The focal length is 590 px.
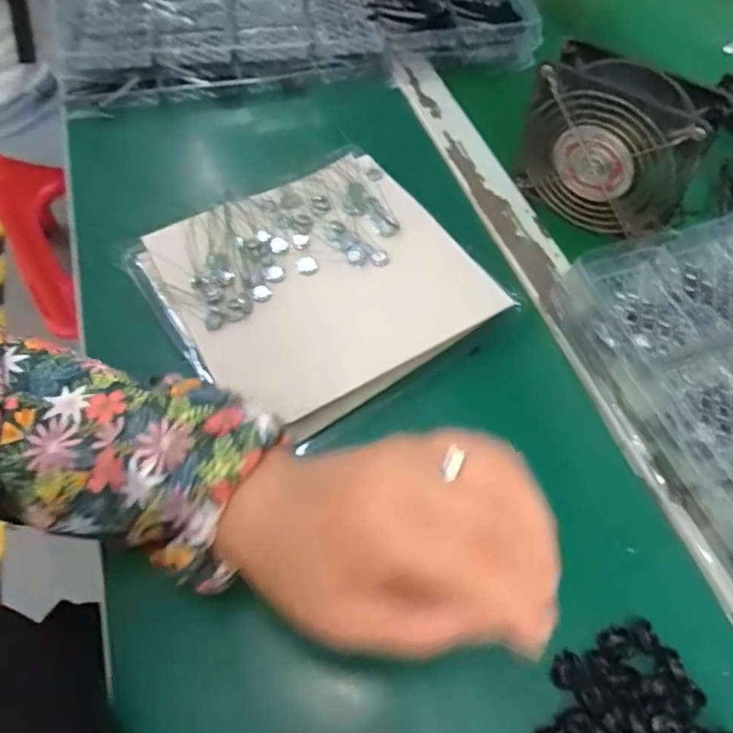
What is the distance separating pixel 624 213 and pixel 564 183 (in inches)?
1.96

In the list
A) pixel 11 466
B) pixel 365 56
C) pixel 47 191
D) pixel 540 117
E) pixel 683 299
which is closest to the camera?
pixel 11 466

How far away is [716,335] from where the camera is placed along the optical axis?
356 millimetres

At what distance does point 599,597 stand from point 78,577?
0.462 metres

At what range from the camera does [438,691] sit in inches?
14.84

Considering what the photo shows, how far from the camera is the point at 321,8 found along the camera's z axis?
597mm

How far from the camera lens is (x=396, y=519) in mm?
211

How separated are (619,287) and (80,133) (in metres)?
0.476

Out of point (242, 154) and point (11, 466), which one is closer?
point (11, 466)

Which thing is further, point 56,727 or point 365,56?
point 365,56

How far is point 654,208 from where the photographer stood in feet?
1.356

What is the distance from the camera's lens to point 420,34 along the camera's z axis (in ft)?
1.746

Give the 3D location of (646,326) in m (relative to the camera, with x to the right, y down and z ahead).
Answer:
(0.170, -0.025, 0.355)

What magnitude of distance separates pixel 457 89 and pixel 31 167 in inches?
30.04

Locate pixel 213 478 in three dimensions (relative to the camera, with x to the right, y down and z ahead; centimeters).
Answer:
(-6.3, 4.6, 24.7)

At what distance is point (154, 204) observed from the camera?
0.607 metres

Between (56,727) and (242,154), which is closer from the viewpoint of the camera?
(56,727)

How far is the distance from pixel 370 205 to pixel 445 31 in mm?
235

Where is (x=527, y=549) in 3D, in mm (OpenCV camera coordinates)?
(57, 64, 212)

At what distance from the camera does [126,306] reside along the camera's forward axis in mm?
551

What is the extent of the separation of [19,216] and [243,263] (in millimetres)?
936

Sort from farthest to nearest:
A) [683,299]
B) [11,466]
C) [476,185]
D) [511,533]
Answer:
[476,185], [683,299], [11,466], [511,533]

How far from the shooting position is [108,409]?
11.37 inches
